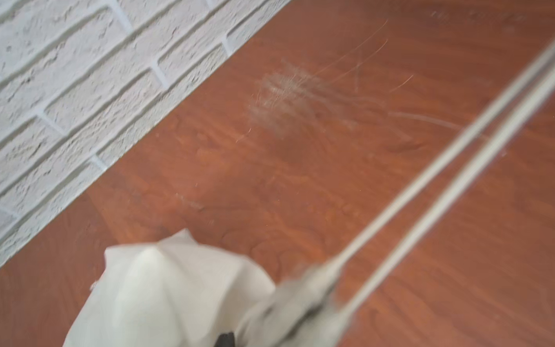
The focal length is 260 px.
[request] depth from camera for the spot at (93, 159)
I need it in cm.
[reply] Estimated at 42.9 cm.
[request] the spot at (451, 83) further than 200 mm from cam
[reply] Yes.
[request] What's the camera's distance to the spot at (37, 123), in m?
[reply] About 0.358 m.
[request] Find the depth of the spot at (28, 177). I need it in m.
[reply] Looks like 0.371 m.
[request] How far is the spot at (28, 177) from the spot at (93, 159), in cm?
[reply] That's roughly 8.9 cm.
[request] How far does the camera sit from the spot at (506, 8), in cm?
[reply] Approximately 38.3 cm.
